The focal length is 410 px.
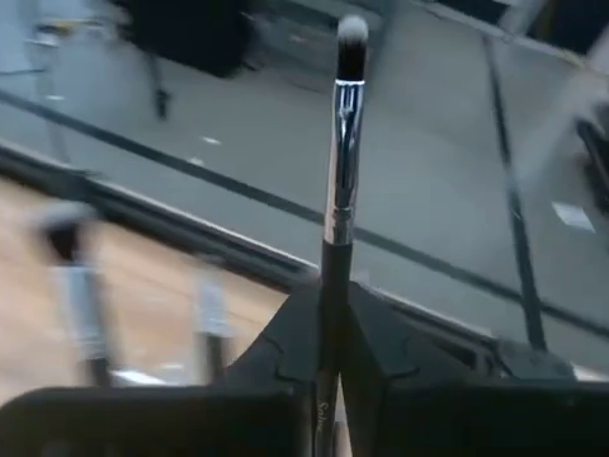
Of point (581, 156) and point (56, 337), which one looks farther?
point (581, 156)

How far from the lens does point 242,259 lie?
1.043 feet

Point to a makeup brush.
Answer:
(345, 114)

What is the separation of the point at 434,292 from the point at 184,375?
4.894 feet

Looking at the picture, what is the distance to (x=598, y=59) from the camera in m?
3.041

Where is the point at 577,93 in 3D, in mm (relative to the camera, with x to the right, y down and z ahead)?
(2031, -1005, 3146)

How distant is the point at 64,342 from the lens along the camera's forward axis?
250mm

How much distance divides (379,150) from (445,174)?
37.6 centimetres

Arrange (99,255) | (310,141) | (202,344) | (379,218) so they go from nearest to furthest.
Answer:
(202,344) → (99,255) → (379,218) → (310,141)

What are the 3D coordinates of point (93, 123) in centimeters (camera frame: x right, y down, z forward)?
(-92.5, -45.8, 175.2)

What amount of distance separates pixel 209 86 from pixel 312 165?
2.476 ft

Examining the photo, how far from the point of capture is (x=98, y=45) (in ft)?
7.186

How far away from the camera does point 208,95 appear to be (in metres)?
2.141

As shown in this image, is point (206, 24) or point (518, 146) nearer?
point (206, 24)

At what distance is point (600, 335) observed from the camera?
1713mm

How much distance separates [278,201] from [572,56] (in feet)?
8.998

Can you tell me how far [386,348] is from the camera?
0.071 meters

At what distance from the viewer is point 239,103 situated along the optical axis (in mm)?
2174
